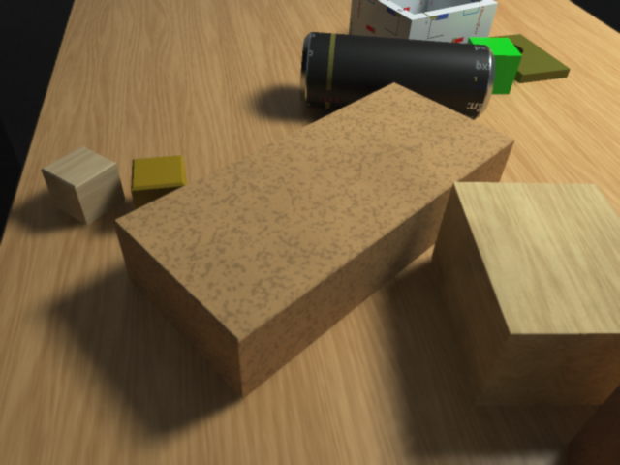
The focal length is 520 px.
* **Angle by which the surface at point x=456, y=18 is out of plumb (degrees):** 0
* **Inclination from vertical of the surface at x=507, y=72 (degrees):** 0
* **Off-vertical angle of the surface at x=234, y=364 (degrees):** 0
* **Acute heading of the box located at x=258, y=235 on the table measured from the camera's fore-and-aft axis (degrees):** 43
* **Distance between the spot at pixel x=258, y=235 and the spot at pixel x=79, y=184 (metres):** 0.112
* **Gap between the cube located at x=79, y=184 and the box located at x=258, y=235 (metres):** 0.052
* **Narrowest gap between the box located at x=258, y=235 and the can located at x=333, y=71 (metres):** 0.014
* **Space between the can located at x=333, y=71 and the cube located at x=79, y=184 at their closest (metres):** 0.144
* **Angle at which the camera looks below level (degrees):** 43
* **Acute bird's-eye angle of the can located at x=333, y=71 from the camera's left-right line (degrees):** 4
